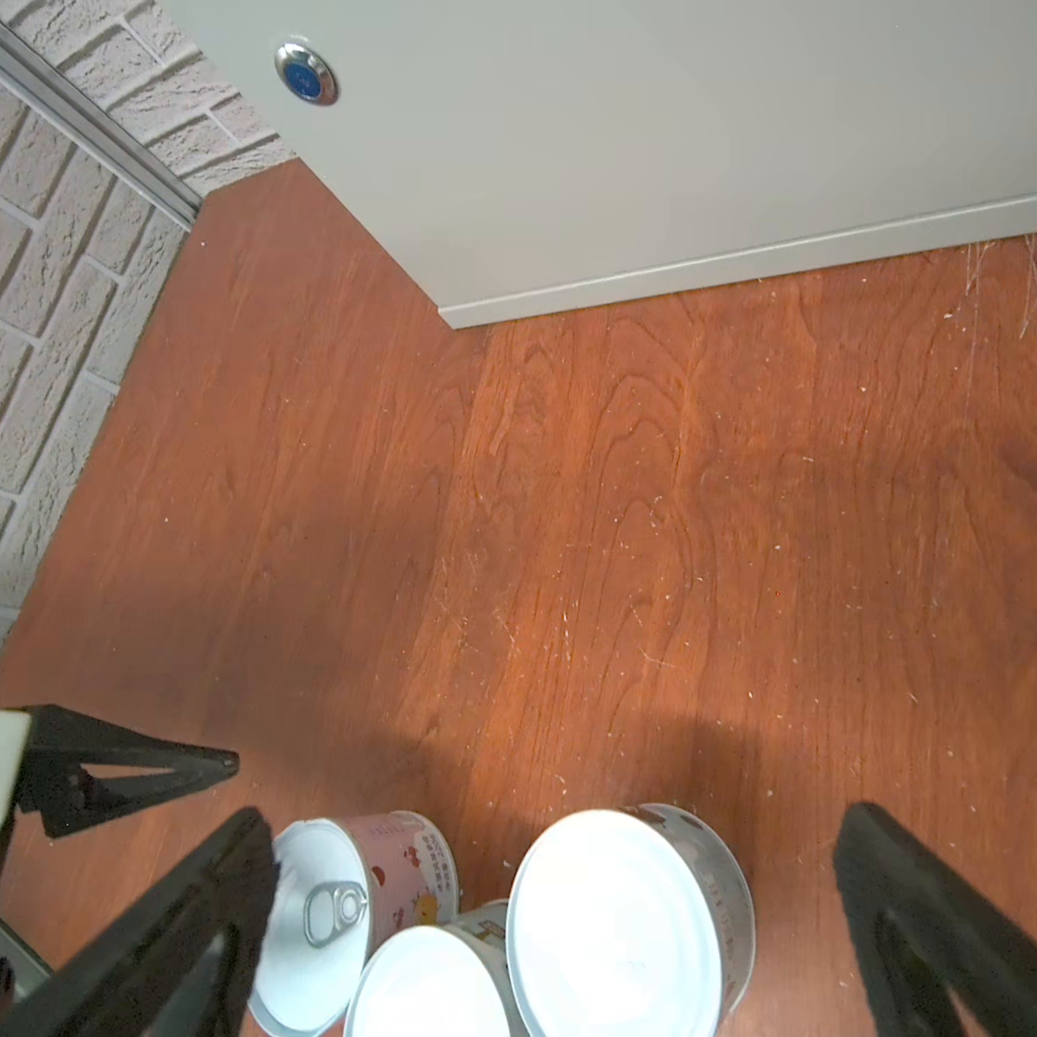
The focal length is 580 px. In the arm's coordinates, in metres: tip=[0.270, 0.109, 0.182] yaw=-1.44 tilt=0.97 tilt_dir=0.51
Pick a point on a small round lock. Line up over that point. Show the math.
Small round lock: pixel (302, 70)
Spot straight below the gripper: (749, 797)
Offset right in the picture ~ -0.125 m
Offset up in the picture ~ 0.279 m
Picture right, in the arm's axes = (cos(yaw), sin(yaw)) = (cos(-1.44), sin(-1.44)) = (0.130, -0.991)
Picture up, in the arm's axes = (-sin(yaw), cos(yaw)) = (0.991, 0.130)
Move = offset right * picture right + offset up * picture up = -0.125 * (0.130, -0.991) + 0.279 * (0.991, 0.130) = (0.260, 0.160) m
Target = tip + move = (0.270, 0.109) + (0.260, 0.160) = (0.530, 0.269) m
Distance to move = sqrt(0.260**2 + 0.160**2) = 0.305 m
Lined up before moving (within 0.02 m)? 0.305 >= 0.02, so no
